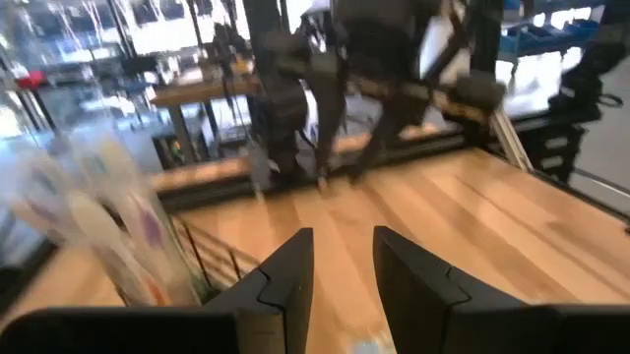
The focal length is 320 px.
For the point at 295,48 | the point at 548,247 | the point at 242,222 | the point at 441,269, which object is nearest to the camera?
the point at 441,269

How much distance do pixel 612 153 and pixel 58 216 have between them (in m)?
2.811

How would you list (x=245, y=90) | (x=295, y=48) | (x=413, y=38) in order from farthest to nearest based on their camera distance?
(x=245, y=90)
(x=295, y=48)
(x=413, y=38)

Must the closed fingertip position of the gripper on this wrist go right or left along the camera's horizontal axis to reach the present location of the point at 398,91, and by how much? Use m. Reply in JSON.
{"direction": "right", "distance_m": 0.047}

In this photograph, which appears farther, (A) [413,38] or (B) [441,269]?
(A) [413,38]

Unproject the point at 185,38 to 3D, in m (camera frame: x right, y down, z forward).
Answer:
(-1.355, -1.457, 3.260)

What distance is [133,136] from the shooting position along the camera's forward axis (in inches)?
133.49

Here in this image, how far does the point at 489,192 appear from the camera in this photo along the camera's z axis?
46.5 cm

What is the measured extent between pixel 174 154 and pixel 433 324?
92.12 inches

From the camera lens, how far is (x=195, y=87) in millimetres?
1711

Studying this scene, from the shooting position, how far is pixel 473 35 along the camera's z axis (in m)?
0.506

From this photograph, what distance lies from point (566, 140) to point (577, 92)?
9.1 cm

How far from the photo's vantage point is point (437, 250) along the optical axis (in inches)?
14.63

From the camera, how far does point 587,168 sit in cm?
195.0

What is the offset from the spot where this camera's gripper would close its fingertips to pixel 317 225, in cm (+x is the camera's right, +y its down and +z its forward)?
(-1.0, 4.5, 33.7)

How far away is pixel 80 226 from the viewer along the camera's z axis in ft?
0.782

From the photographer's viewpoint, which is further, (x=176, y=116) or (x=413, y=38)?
(x=176, y=116)

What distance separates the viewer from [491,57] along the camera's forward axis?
0.522m

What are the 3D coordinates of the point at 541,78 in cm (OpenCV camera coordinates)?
(263.4, -119.5, 369.0)

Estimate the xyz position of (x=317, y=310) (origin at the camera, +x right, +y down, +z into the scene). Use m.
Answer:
(0.000, 0.130, 0.317)

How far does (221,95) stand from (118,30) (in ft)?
7.842

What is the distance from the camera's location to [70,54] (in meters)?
3.204

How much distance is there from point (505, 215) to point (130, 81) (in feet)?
12.477

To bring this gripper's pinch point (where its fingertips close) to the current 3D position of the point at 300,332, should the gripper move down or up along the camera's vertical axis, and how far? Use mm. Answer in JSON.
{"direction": "down", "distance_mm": 17}

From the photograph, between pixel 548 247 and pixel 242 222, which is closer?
pixel 548 247

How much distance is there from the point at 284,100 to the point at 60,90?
3.929 meters

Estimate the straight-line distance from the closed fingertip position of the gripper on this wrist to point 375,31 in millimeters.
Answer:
162
